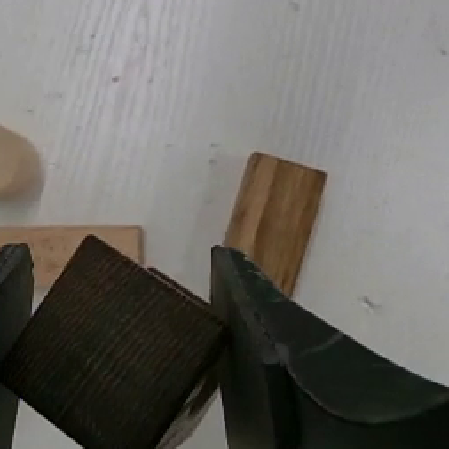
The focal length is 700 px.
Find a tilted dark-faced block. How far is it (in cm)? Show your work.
Location: (114, 354)
Endpoints: (69, 436), (174, 280)
Size in pixels = √((174 − 69)² + (436 − 280)²) = 188 px
Actual size ≈ 3.1 cm
Distance = focal length × actual size / size in pixels = 700 × 3.1 / 188 = 11.5 cm
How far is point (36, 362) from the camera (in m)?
0.116
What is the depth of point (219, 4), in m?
0.295
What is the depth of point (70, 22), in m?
0.300
